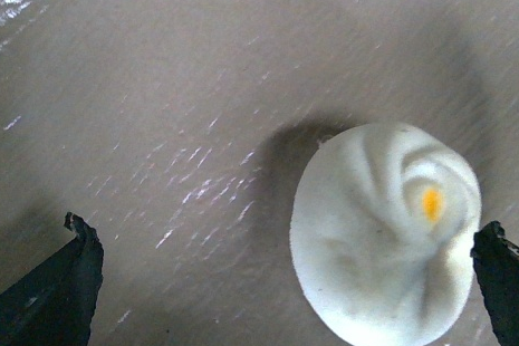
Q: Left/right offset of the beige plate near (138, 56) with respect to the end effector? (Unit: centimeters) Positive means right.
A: -3.8
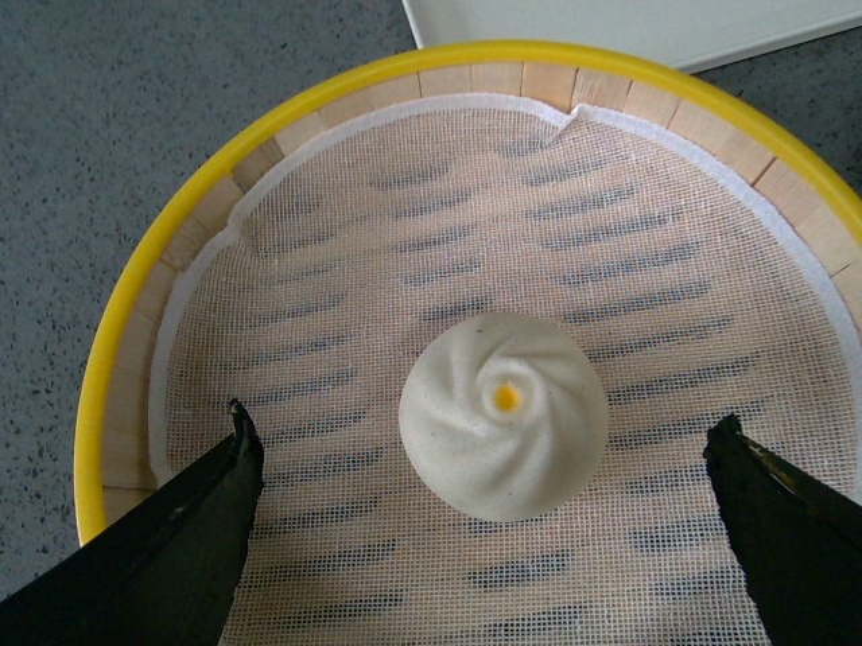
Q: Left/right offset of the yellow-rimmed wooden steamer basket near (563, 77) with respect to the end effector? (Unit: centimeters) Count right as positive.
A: 3.3
